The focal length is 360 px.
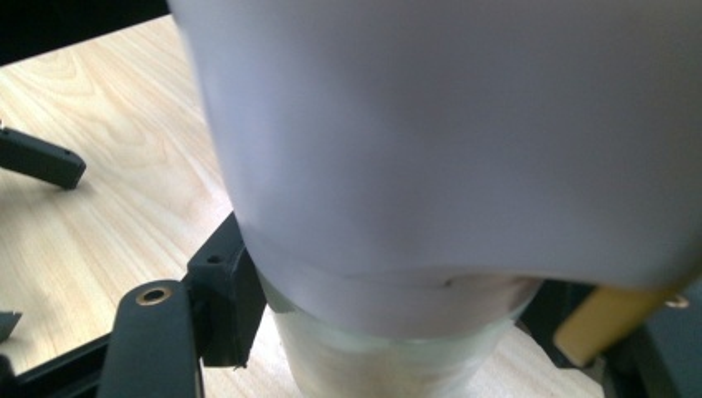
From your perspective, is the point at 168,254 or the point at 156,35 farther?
the point at 156,35

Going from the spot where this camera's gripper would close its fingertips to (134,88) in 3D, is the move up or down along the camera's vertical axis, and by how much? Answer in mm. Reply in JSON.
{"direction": "up", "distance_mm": 90}

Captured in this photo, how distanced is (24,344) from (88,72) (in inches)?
9.17

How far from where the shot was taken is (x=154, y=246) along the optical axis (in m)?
0.173

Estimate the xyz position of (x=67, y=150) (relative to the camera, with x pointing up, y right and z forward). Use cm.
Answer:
(2.6, -14.9, 18.8)

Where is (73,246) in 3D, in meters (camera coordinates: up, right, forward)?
(-0.023, -0.134, 0.173)

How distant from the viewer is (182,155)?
0.219m

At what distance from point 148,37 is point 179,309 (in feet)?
1.184

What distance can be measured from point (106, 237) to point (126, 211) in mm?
17

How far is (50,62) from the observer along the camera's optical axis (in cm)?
30.1

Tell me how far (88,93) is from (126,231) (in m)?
0.154

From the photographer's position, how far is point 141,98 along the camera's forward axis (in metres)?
0.261

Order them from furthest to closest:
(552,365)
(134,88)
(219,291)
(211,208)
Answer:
(134,88), (211,208), (552,365), (219,291)

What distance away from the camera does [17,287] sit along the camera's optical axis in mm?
158

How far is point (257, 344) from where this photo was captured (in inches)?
5.47

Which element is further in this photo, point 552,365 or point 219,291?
point 552,365

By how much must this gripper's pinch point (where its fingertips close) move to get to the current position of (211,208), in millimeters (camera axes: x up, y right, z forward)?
(2, -82, 77)

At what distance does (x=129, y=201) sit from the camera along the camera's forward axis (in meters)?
0.192

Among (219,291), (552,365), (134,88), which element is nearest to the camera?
(219,291)

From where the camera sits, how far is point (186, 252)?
0.170 m

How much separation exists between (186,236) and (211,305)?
119 millimetres

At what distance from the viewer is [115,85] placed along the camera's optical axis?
0.274 meters

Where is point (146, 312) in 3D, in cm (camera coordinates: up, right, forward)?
(-1.9, -3.5, 6.1)

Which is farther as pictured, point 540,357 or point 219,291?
point 540,357

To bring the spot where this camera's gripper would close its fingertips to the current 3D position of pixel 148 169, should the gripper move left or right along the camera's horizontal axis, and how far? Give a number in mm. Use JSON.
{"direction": "left", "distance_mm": 127}

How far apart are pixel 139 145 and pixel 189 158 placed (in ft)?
0.121

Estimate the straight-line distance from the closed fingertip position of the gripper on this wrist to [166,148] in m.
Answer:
0.170
